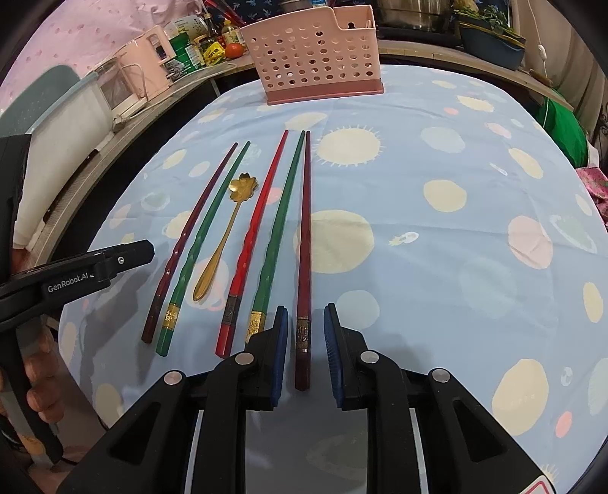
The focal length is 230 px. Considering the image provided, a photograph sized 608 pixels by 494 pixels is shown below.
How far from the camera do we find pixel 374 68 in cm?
24.0

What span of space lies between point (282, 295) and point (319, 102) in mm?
276

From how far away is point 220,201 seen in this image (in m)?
0.204

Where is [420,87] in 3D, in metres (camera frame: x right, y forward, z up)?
(0.178, 0.266, 0.261)

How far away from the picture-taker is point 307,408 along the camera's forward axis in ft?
0.336

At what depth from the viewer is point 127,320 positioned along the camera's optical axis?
0.157 metres

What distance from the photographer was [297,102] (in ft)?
0.995

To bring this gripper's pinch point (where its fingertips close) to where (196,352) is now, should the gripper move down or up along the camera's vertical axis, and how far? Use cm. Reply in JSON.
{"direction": "down", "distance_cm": 2.6}

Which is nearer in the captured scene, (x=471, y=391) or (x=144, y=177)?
(x=471, y=391)

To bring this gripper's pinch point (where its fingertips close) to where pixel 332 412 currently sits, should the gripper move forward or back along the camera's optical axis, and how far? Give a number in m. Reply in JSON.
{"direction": "back", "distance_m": 0.030}

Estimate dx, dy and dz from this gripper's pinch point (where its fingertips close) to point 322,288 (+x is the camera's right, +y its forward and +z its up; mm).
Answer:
(9, 8, 17)

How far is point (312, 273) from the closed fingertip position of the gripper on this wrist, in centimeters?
2.9

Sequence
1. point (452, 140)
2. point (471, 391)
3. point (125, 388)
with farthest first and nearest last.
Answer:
point (452, 140) → point (125, 388) → point (471, 391)

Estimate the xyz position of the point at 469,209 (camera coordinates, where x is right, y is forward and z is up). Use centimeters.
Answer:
(11.9, 13.9, 3.4)

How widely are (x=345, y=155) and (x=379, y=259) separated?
0.359 ft

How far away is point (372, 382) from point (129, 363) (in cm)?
18.2

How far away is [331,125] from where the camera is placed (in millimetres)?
232

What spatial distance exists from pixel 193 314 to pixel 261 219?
8.7cm

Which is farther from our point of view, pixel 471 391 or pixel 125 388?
pixel 125 388

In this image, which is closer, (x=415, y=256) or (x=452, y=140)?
(x=415, y=256)

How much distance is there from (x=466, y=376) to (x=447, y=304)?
4.2cm

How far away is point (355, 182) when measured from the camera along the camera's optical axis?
0.581ft

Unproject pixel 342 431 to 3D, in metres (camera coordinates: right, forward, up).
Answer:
(0.019, 0.092, -0.088)

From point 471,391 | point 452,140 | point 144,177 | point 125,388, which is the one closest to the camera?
point 471,391

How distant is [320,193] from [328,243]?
0.048 metres

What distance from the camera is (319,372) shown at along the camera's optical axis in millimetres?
112

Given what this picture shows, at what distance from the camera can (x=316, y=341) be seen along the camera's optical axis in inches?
4.78
